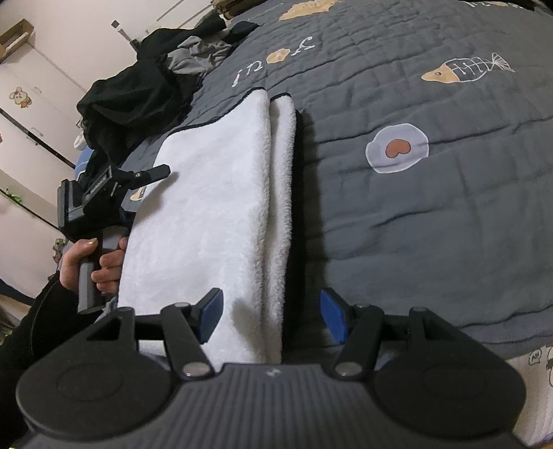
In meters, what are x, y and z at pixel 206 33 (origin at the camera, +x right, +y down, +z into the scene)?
(-0.217, -0.606, 0.635)

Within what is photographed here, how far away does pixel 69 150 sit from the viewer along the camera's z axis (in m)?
1.625

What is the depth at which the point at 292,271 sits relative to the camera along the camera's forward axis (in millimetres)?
225

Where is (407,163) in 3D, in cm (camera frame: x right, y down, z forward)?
(12.1, -5.7, 21.4)

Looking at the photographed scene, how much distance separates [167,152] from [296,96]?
0.206m

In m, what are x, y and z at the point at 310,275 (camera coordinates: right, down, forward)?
(0.029, 0.043, 0.218)

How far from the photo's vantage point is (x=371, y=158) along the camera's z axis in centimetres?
23.9

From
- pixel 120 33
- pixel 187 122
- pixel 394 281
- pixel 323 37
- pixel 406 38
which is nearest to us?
pixel 394 281

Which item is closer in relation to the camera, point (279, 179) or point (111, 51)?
point (279, 179)

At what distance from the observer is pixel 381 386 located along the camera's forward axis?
0.046m

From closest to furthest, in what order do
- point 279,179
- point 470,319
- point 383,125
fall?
point 470,319 < point 279,179 < point 383,125

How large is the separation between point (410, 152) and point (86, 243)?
0.380m

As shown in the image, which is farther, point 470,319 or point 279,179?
point 279,179

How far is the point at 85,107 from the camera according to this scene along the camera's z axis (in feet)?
1.601

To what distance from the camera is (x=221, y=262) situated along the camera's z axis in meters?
0.198

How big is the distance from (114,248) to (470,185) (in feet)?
1.267

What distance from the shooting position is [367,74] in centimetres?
30.4

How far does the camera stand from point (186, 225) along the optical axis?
0.243 m

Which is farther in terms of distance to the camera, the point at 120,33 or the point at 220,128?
the point at 120,33

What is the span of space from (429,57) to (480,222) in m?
0.258

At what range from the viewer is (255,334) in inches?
5.85

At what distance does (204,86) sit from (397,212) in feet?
1.969

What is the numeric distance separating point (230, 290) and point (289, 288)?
61mm
